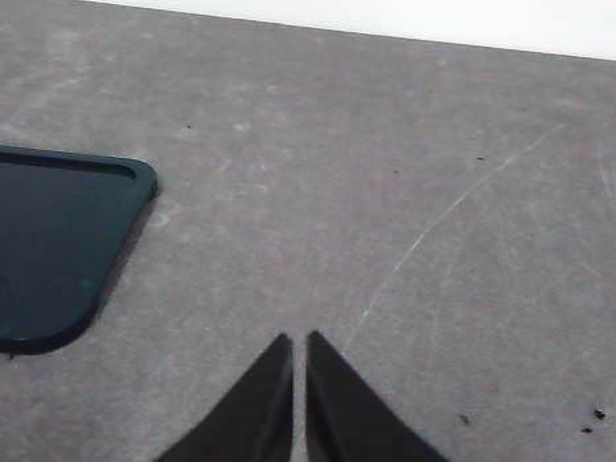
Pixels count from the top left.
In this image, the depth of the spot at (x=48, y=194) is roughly 0.353 metres.
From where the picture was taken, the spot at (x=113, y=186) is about 0.368 metres away.
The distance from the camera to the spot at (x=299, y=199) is 0.386 metres.
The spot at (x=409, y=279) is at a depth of 0.331 metres.
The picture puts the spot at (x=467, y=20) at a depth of 0.669 metres.
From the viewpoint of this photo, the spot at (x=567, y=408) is 0.270 metres away.
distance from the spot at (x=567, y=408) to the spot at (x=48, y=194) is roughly 0.298 metres
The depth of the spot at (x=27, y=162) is 0.379 metres.
